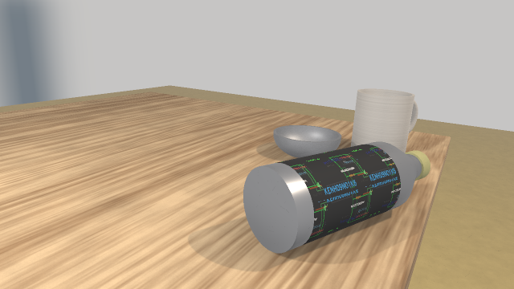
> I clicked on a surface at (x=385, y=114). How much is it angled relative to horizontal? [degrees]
90
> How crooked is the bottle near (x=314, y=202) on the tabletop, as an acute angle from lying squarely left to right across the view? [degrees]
36
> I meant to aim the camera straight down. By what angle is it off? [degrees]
74
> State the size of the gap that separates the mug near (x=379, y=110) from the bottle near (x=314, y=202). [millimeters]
110
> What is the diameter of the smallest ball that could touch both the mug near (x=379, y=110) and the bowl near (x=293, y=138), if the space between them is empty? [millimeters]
29
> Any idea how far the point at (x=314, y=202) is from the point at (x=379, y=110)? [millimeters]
283
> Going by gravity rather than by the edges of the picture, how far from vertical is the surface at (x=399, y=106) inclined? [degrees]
0
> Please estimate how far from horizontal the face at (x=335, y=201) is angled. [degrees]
73
